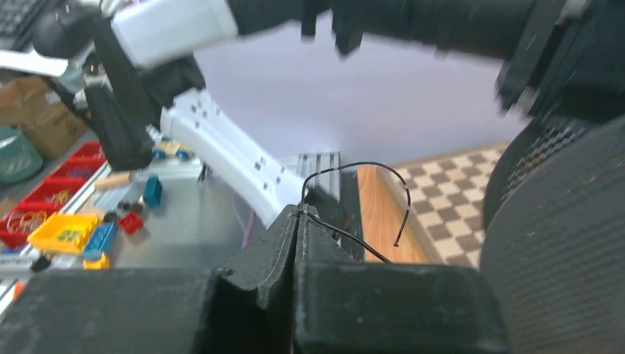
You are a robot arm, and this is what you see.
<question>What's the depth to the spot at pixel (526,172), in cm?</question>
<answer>17.2</answer>
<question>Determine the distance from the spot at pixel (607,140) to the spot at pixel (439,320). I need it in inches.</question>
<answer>5.3</answer>
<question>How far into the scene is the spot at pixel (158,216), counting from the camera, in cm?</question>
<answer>61.4</answer>
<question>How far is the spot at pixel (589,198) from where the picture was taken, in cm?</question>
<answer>12.8</answer>
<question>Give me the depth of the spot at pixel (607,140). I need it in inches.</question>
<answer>4.6</answer>
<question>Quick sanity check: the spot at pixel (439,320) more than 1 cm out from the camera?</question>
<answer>Yes.</answer>
